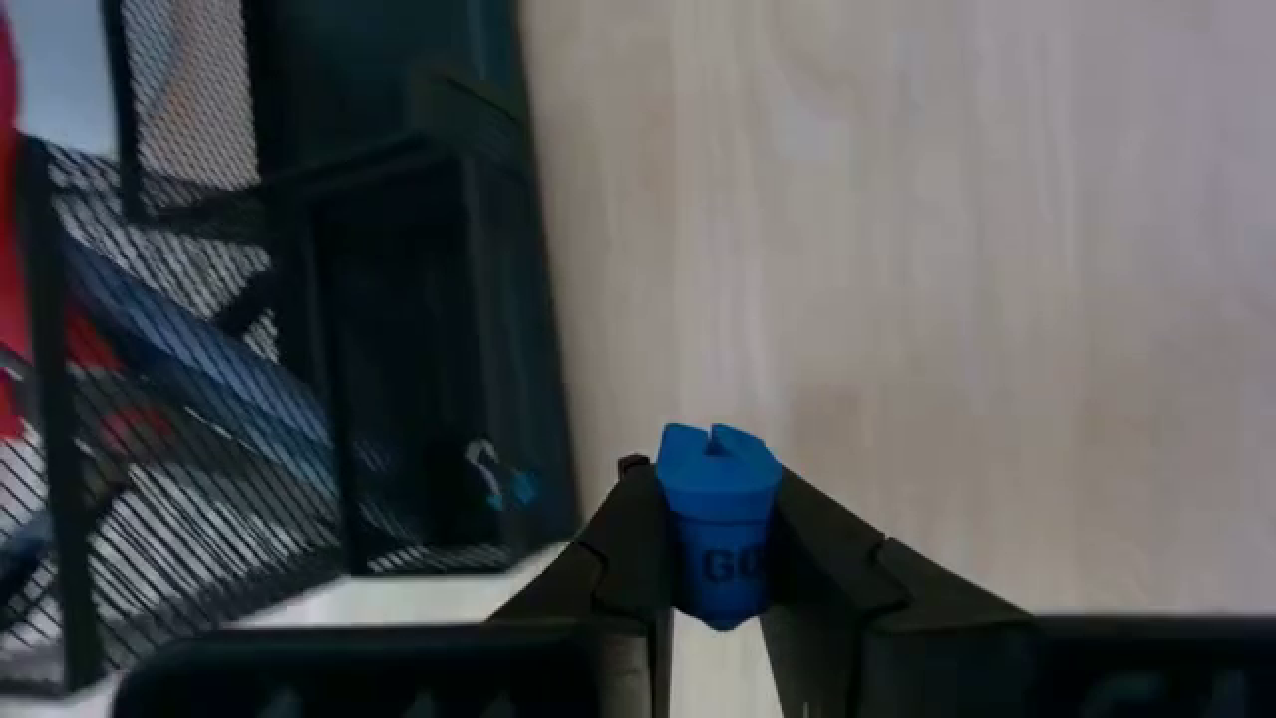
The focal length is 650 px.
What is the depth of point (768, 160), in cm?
16.7
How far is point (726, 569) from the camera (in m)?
0.083
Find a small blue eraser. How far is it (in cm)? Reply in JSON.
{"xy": [720, 469], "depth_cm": 8.8}
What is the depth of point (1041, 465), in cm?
14.5
